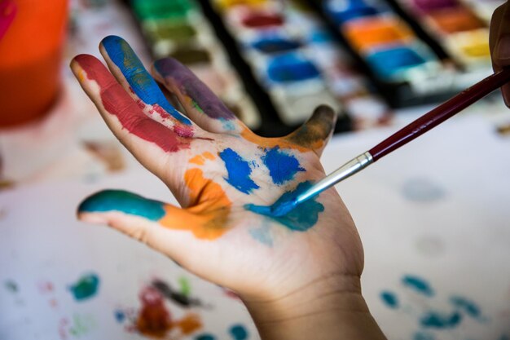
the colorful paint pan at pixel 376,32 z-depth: 40.3 cm
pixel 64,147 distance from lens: 34.5 cm
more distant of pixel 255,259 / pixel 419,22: Pixel 419,22
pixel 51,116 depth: 34.5 cm
